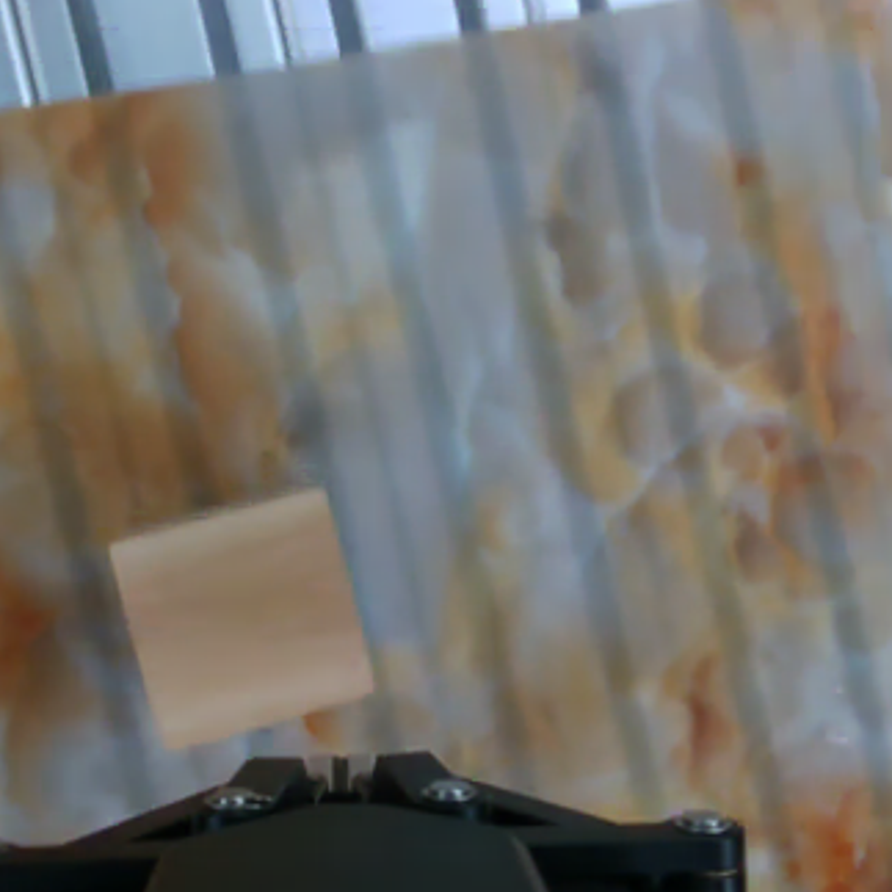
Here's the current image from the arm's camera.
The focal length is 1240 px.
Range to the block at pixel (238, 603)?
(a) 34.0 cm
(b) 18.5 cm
(a)
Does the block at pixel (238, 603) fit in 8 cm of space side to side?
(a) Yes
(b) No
(a)
